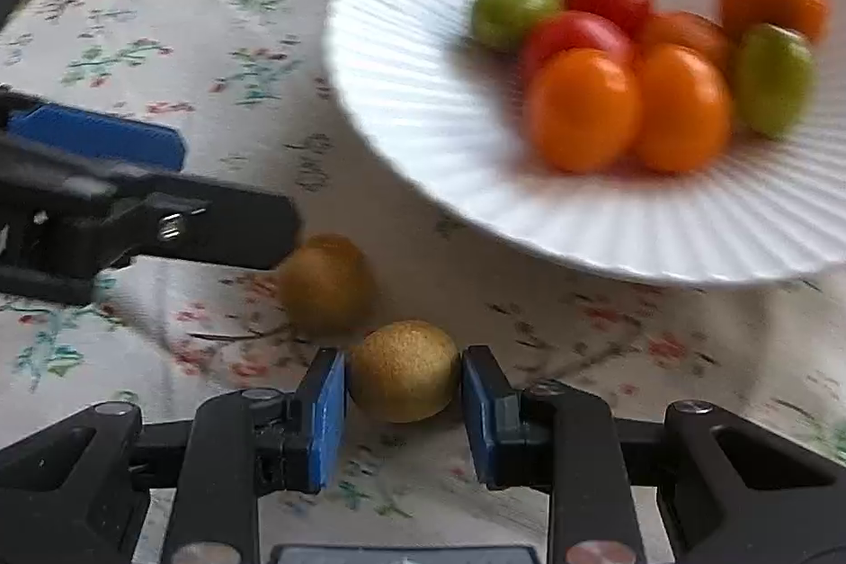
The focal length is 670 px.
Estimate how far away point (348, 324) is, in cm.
18.4
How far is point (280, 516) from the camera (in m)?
0.16
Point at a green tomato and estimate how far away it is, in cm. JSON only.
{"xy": [774, 74], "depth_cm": 17.9}
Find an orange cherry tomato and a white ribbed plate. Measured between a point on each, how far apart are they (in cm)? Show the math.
Orange cherry tomato: at (584, 106), depth ≈ 17.2 cm
White ribbed plate: at (804, 203), depth ≈ 16.1 cm
Difference in the image plane ≈ 6.8 cm
Depth difference = 17.2 - 16.1 = 1.1 cm
Distance = √(difference in the image plane² + depth difference²) = √(6.8² + 1.1²) = 6.9 cm
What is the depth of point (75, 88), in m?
0.28
